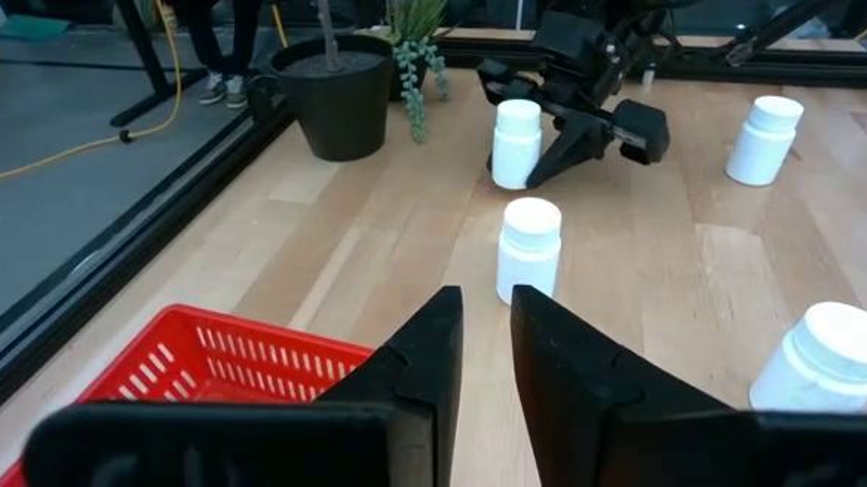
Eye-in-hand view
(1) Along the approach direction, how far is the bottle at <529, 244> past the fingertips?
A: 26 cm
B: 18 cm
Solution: B
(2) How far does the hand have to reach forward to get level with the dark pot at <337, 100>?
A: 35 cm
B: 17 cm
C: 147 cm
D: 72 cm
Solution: A
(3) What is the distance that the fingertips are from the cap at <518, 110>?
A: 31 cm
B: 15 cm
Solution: A
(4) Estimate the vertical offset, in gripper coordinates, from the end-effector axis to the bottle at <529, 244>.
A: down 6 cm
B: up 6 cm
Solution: A
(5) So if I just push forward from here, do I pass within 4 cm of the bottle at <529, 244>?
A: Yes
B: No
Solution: B
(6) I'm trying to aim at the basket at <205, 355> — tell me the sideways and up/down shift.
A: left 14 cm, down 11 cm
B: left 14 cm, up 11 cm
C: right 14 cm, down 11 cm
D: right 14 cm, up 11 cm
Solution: A
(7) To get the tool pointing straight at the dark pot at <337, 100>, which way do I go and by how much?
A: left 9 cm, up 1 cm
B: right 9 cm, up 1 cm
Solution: A
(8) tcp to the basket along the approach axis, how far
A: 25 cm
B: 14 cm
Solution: B
